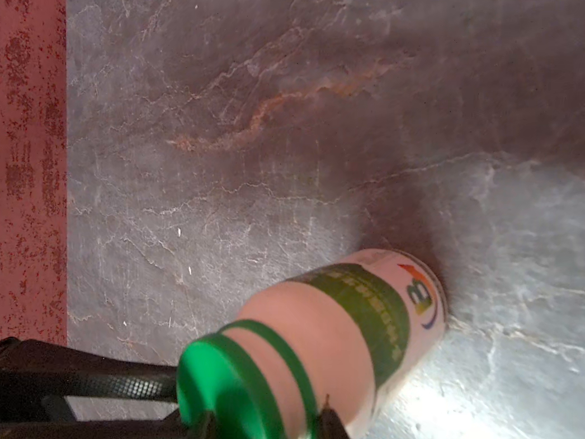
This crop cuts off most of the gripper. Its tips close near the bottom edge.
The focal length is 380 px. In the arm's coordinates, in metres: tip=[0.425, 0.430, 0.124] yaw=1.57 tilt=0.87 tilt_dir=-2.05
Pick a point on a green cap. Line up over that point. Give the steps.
Green cap: pixel (222, 384)
Spot straight below the gripper: (258, 435)
Error right in the image ~ -0.007 m
Error up in the image ~ 0.013 m
Image right, in the arm's axes = (cos(yaw), sin(yaw)) = (cos(1.57), sin(1.57)) = (0.001, 1.000)
Image up, in the arm's axes = (-sin(yaw), cos(yaw)) = (-1.000, 0.001)
Move = error right * image right + error up * image up = -0.007 * (0.001, 1.000) + 0.013 * (-1.000, 0.001) = (-0.013, -0.007) m
Target = tip + move = (0.425, 0.430) + (-0.013, -0.007) = (0.412, 0.423) m
Length of the move = sqrt((-0.013)**2 + (-0.007)**2) = 0.015 m
Already lined up (within 0.02 m)? 0.015 < 0.02, so yes
